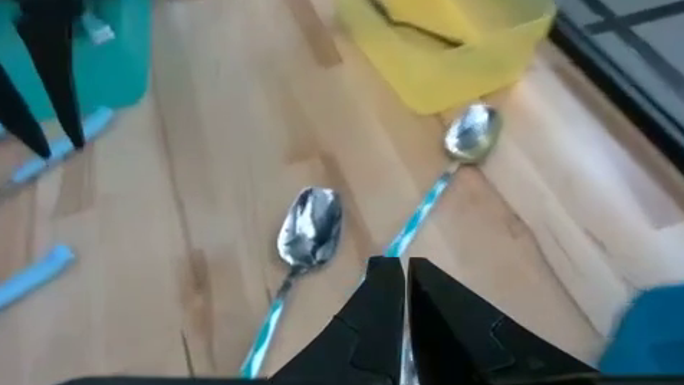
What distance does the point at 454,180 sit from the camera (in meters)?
0.339

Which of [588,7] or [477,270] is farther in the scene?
[588,7]

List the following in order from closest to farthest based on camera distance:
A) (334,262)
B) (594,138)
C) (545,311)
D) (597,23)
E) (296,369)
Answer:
(296,369) < (545,311) < (334,262) < (594,138) < (597,23)

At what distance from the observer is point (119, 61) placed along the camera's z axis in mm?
377

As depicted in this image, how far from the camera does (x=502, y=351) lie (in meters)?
0.064

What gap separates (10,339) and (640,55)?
76.03 inches

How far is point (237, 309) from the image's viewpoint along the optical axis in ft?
0.959

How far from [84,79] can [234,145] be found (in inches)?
5.08

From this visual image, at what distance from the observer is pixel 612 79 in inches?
14.58

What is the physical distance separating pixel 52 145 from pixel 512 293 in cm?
36.5

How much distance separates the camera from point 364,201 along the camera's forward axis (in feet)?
1.093

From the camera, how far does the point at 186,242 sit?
1.066 feet

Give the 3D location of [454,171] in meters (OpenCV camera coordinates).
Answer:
(0.083, -0.015, 0.340)

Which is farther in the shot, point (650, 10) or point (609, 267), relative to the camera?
point (650, 10)

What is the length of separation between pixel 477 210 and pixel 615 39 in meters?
1.739

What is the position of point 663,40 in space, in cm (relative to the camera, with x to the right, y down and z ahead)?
(118.5, -56.0, 166.1)

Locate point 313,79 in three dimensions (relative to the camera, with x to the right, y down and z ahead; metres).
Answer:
(-0.024, -0.098, 0.414)

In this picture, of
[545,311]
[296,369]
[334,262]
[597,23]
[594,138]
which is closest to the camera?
[296,369]

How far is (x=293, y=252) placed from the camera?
0.299m

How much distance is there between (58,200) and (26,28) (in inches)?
6.65

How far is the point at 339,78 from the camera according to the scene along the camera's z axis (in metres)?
0.413

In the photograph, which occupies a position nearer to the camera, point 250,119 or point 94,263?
point 94,263

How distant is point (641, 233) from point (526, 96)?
0.143m
